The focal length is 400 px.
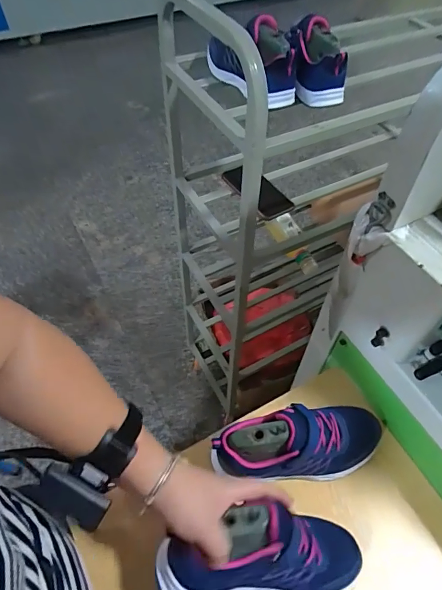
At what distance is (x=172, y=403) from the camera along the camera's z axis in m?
1.45

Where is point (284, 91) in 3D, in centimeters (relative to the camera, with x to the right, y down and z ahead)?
(9.1, -29.4, 56.0)

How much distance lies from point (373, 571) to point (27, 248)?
181.3 centimetres

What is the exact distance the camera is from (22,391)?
386mm

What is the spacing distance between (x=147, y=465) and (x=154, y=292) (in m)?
1.36

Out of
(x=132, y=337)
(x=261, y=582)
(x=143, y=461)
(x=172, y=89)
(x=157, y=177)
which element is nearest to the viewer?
(x=143, y=461)

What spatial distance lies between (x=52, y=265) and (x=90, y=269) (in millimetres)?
172

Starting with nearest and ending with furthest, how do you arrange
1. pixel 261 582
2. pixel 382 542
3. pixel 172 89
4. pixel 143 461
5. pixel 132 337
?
pixel 143 461, pixel 261 582, pixel 382 542, pixel 172 89, pixel 132 337

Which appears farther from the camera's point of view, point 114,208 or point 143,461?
point 114,208

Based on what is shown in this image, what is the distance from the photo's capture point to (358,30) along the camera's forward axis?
0.80 metres

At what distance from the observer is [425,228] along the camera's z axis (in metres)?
0.48

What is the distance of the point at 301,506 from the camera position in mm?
570

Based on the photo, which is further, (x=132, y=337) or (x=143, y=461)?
(x=132, y=337)

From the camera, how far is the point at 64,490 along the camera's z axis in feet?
1.31

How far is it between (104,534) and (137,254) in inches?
56.09

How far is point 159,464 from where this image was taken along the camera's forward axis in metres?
0.41

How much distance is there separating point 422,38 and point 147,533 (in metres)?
0.97

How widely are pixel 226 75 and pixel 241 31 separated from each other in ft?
0.48

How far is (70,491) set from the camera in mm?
400

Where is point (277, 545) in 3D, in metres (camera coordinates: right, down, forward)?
(0.058, 0.258, 0.437)

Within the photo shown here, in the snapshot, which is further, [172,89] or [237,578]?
[172,89]

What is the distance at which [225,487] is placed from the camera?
1.436 feet

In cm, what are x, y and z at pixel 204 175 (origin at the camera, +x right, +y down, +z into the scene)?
(-3.6, -27.0, 88.7)
